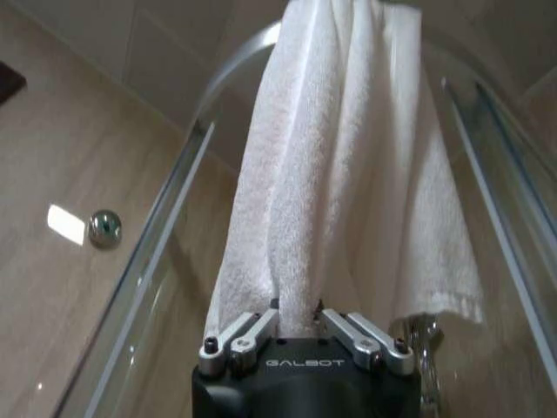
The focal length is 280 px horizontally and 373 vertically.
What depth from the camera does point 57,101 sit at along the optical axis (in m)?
0.983

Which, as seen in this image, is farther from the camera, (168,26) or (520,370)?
(168,26)

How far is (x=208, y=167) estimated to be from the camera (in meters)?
1.244

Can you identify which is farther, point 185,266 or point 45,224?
point 185,266

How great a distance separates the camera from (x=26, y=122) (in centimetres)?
90.1

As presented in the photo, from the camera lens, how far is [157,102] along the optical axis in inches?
45.64

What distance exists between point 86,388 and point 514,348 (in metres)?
0.907

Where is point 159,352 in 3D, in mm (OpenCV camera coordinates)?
(-362, 313, 845)

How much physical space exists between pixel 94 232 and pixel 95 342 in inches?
21.38

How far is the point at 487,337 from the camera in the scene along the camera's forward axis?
76.2cm

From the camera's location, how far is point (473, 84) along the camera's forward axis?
0.571 meters

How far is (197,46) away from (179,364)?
803mm

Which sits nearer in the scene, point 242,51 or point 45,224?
point 242,51

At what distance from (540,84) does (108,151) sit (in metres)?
1.445

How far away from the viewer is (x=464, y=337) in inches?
31.86

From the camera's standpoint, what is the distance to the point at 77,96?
3.384 ft

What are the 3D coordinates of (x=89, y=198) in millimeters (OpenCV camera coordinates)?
(-616, -35, 908)

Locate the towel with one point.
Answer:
[340, 173]
